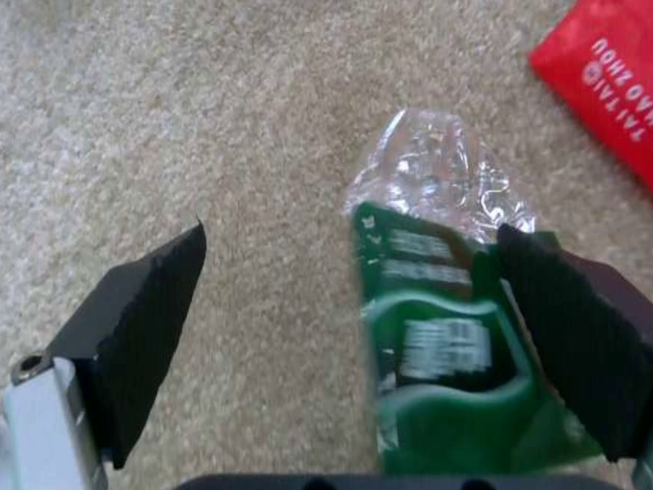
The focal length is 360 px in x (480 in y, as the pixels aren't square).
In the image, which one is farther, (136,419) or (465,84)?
(465,84)

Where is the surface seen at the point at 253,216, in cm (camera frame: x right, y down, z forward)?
(-3.1, -0.9, 15.2)

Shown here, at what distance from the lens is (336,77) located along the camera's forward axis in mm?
162

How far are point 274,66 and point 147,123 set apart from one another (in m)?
0.066

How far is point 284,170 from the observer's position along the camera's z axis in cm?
15.5

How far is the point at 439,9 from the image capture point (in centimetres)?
16.2

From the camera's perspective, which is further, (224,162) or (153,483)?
(224,162)

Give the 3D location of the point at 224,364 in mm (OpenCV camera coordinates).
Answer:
(-39, 35, 139)

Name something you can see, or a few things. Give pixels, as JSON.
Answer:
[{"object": "green-label bottle", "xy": [442, 328]}]

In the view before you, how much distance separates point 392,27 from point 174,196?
0.115m

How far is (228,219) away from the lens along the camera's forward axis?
0.154m

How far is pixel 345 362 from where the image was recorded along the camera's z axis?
13.1 centimetres

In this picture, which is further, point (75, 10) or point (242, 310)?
point (75, 10)

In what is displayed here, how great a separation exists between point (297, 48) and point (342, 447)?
0.433ft

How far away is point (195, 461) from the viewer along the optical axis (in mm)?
132

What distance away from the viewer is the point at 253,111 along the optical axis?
16.5 centimetres

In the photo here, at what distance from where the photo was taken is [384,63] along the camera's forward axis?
16.0 centimetres
